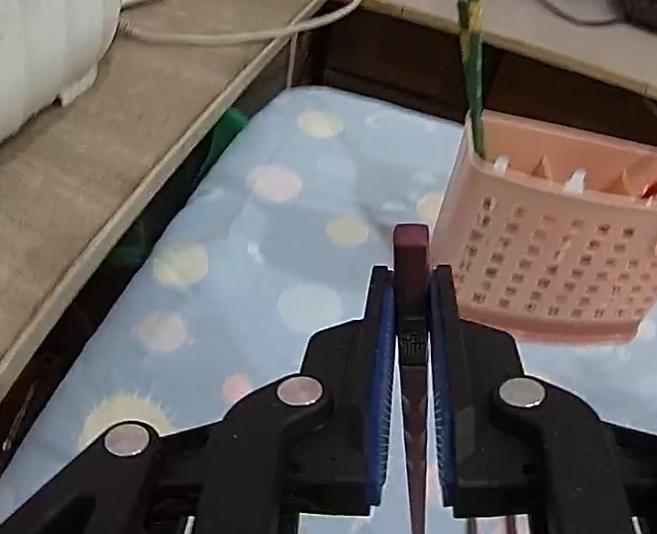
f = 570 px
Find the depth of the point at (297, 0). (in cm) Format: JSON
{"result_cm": 59.2}
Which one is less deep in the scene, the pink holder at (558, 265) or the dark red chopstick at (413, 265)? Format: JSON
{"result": "dark red chopstick"}
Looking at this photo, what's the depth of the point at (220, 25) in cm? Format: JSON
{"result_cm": 53.1}
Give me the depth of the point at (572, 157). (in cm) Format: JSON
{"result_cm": 35.6}
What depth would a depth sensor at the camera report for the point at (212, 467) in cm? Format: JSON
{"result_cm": 6.9}
